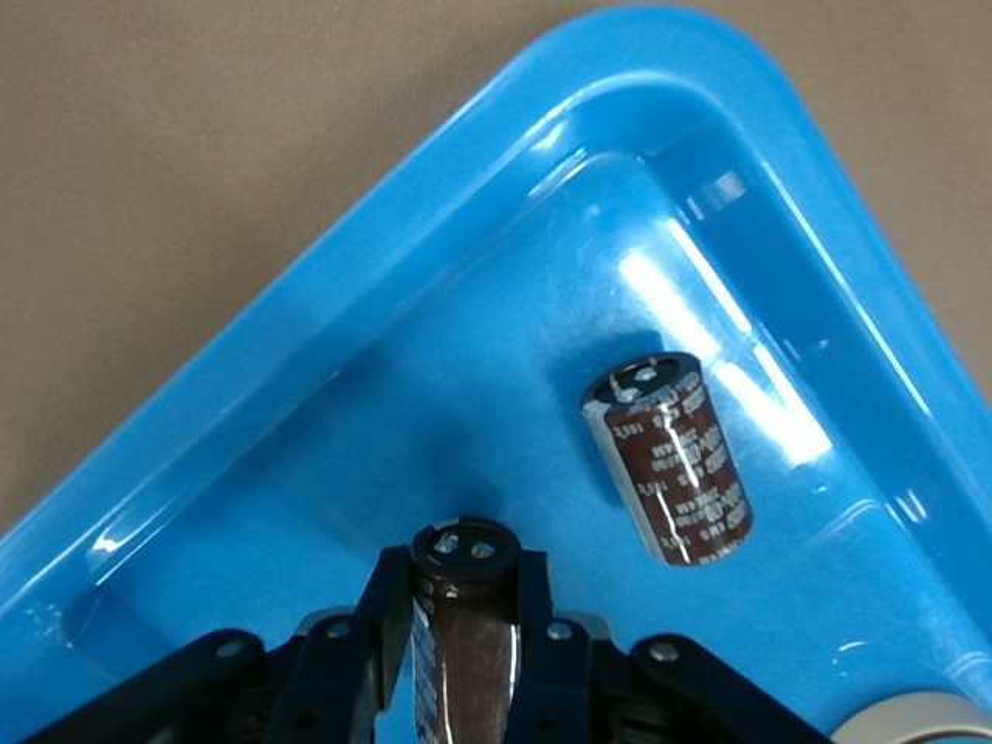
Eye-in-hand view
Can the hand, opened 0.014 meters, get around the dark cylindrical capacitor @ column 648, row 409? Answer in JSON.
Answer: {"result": false}
